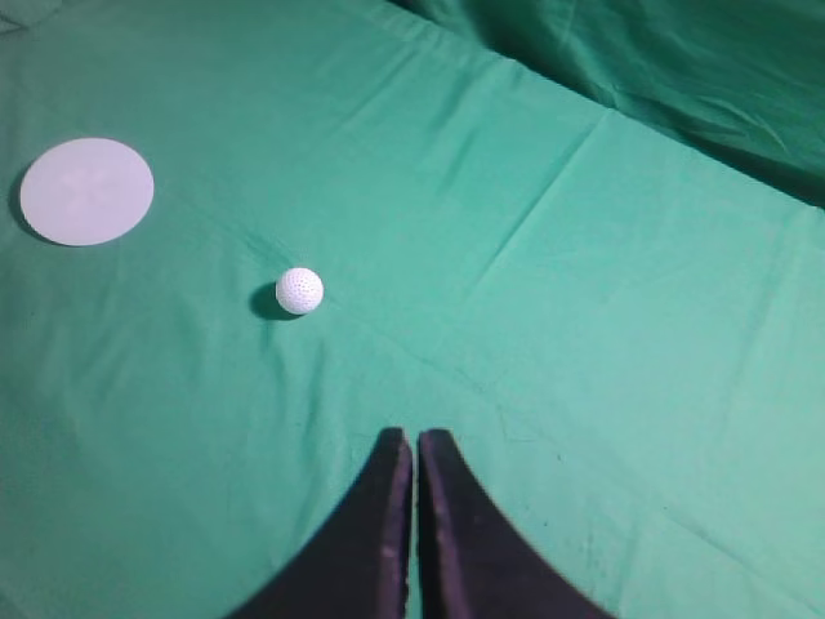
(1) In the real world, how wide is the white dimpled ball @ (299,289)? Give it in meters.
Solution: Approximately 0.041 m.
